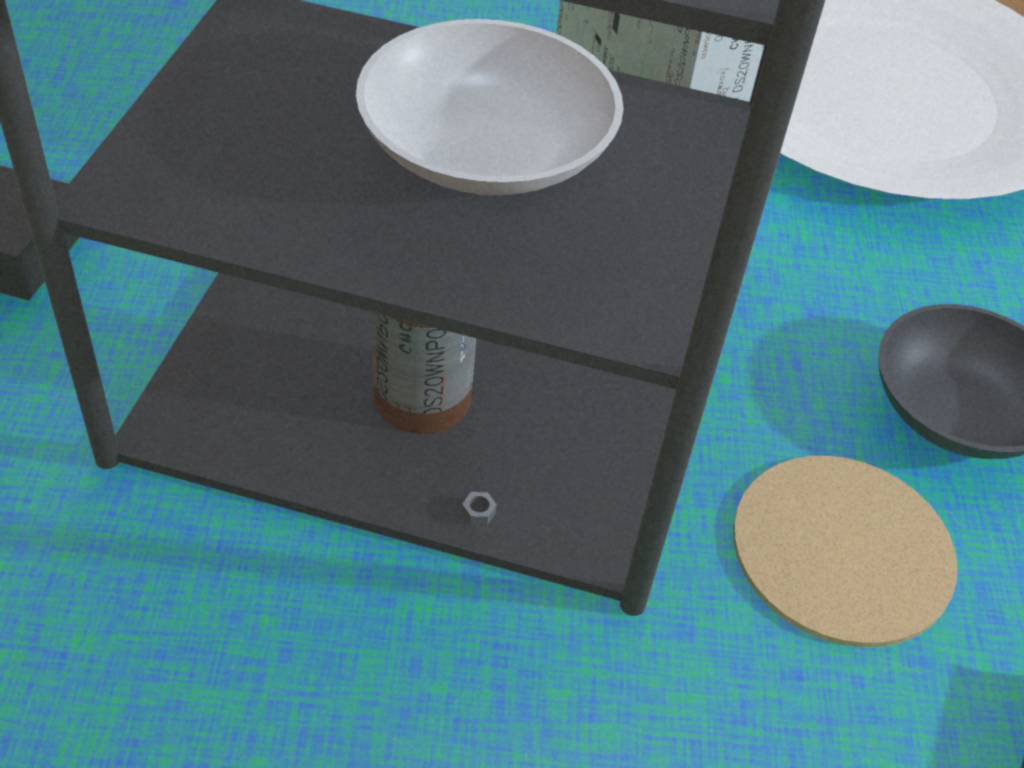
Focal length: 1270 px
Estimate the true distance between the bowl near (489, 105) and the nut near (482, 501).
Around 17.0 cm.
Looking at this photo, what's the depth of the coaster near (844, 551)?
Around 56.3 cm.
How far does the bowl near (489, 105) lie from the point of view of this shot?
Around 51.8 cm.
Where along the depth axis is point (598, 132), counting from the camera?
Around 49.4 cm.
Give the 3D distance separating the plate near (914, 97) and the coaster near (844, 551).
Around 35.8 cm.
